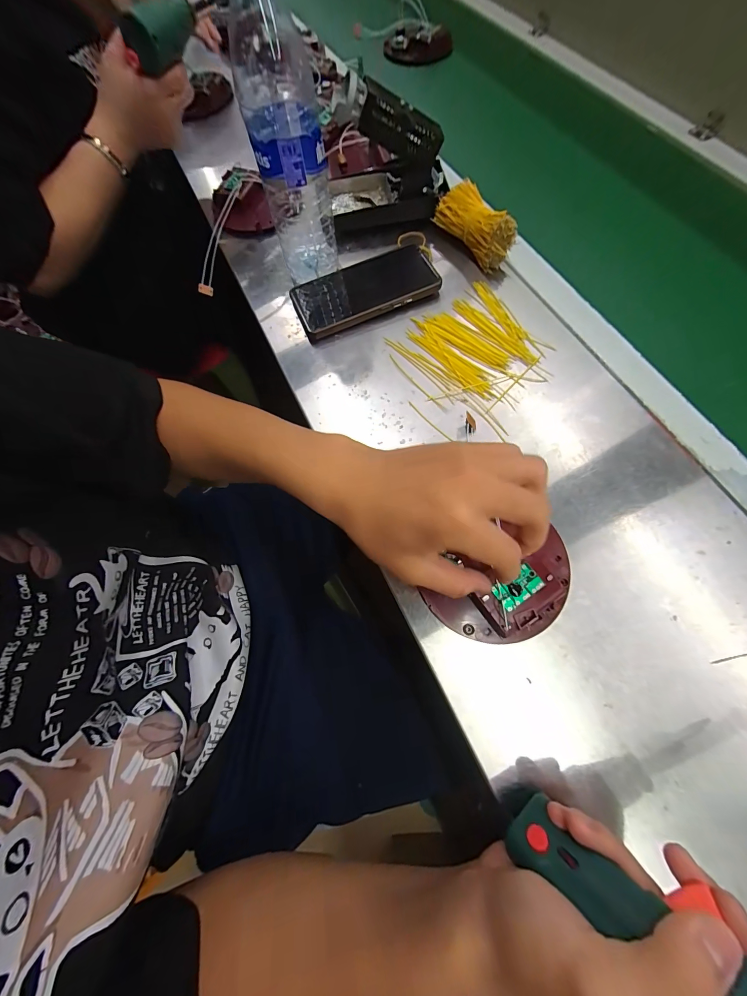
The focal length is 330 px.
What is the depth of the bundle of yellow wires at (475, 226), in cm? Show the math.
Edges: (444, 195), (506, 257)
Real size ≈ 10.0 cm
Size in the image = √((506 - 444)² + (257 - 195)²) = 88 px
Depth = focal length × real size / size in the image = 330 × 10.0 / 88 = 37.5 cm
